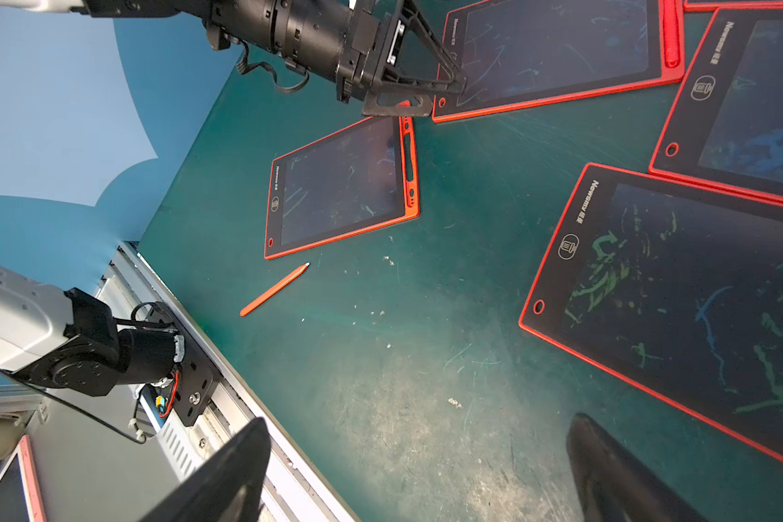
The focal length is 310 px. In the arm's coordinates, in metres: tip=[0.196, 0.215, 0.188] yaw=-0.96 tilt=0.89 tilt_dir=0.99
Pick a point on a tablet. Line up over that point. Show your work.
Tablet: at (694, 288)
Where the gripper would land: (513, 407)
Error right in the picture: about 0.130 m
Error up in the picture: about 0.076 m
Picture right, in the arm's axes = (cos(yaw), sin(yaw)) = (cos(-0.96), sin(-0.96)) = (0.574, -0.819)
Picture up, in the arm's axes = (-sin(yaw), cos(yaw)) = (0.819, 0.574)
Move = error right * picture right + error up * picture up = 0.130 * (0.574, -0.819) + 0.076 * (0.819, 0.574) = (0.137, -0.063) m
New position = tip + move = (0.196, 0.215) + (0.137, -0.063) = (0.333, 0.152) m
Length of the move = sqrt(0.137^2 + (-0.063)^2) = 0.151 m
Already lined up (within 0.02 m)? 0.151 >= 0.02, so no
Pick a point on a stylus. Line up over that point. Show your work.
Stylus: at (273, 291)
Where the gripper would land: (513, 407)
Error right in the picture: about -0.278 m
Error up in the picture: about 0.116 m
Picture right, in the arm's axes = (cos(yaw), sin(yaw)) = (cos(-0.96), sin(-0.96)) = (0.574, -0.819)
Picture up, in the arm's axes = (-sin(yaw), cos(yaw)) = (0.819, 0.574)
Move = error right * picture right + error up * picture up = -0.278 * (0.574, -0.819) + 0.116 * (0.819, 0.574) = (-0.065, 0.294) m
New position = tip + move = (0.196, 0.215) + (-0.065, 0.294) = (0.131, 0.509) m
Length of the move = sqrt((-0.065)^2 + 0.294^2) = 0.301 m
Already lined up (within 0.02 m)? 0.301 >= 0.02, so no
